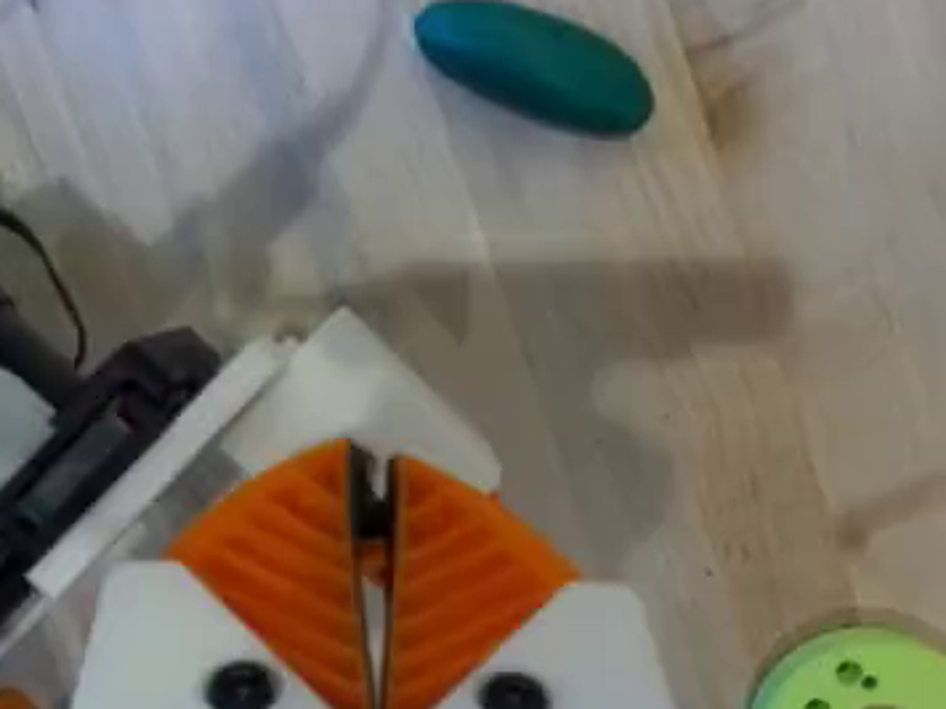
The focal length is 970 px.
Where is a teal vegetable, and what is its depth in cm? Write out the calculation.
Position in the image: (514, 51)
Endpoints: (416, 25), (651, 103)
Size in the image = √((651 − 416)² + (103 − 25)²) = 248 px
True size ≈ 8.9 cm
Distance from the camera = focal length × true size / size in the image = 970 × 8.9 / 248 = 34.8 cm
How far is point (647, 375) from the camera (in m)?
0.382
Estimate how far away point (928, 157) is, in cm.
36.2
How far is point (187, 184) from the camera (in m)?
0.387
